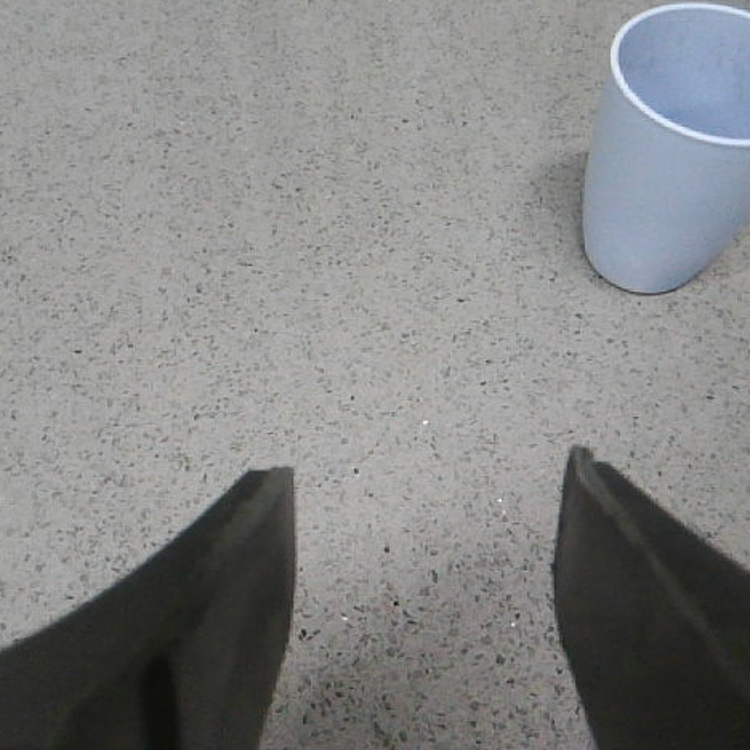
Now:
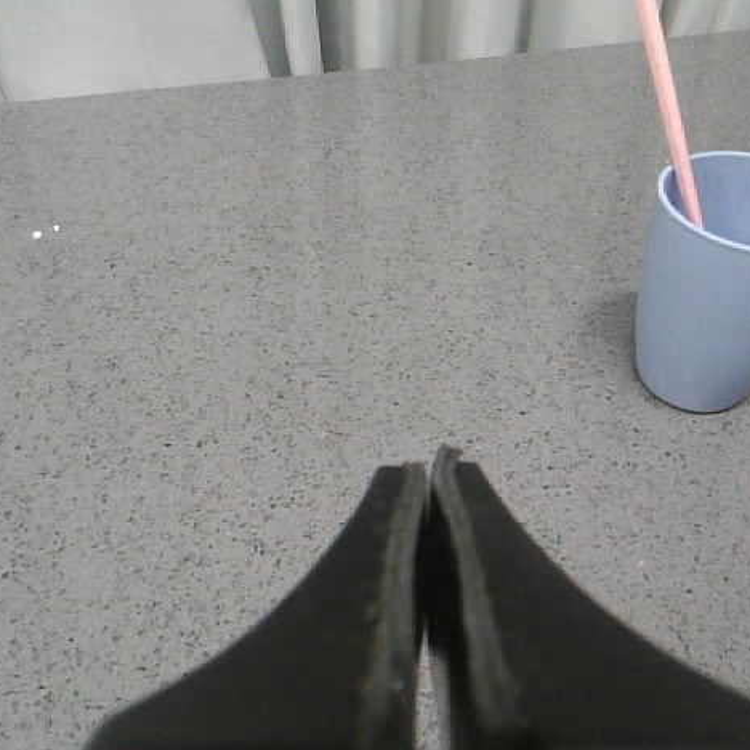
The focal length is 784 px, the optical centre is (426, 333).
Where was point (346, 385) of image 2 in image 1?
[271, 274]
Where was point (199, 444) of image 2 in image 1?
[112, 349]
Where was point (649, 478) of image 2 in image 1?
[589, 368]
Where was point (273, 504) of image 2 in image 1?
[196, 414]
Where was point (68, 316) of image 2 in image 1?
out of view
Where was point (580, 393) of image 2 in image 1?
[523, 275]
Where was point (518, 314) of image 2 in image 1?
[458, 183]
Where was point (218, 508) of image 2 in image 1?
[138, 422]
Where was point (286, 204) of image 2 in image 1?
[194, 47]
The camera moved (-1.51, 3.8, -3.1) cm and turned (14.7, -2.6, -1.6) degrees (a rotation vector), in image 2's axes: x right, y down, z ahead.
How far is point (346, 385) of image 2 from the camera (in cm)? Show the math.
In image 1: (271, 274)
Lens distortion: small
With the camera's turn undone = (271, 274) rotated by (-14.7, 2.6, 1.6) degrees = (305, 473)
Disparity in y = 473 − 385 = 88 px
Pixels from centre = 473 − 333 = 140 px
Depth = (focal length × move down − pixels from centre × move ahead) ÷ disparity = (784 × 3.8 − 140 × (-3.1)) ÷ 88 = (2979.2 − (-434)) ÷ 88 = 3413.2 ÷ 88 = 38.8 cm
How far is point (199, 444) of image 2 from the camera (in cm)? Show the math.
In image 1: (112, 349)
Lens distortion: small
With the camera's turn undone = (112, 349) rotated by (-14.7, 2.6, 1.6) degrees = (139, 545)
Disparity in y = 545 − 444 = 101 px
Pixels from centre = 545 − 333 = 212 px
Depth = (focal length × move down − pixels from centre × move ahead) ÷ disparity = (784 × 3.8 − 212 × (-3.1)) ÷ 101 = (2979.2 − (-657.2)) ÷ 101 = 3636.4 ÷ 101 = 36.0 cm
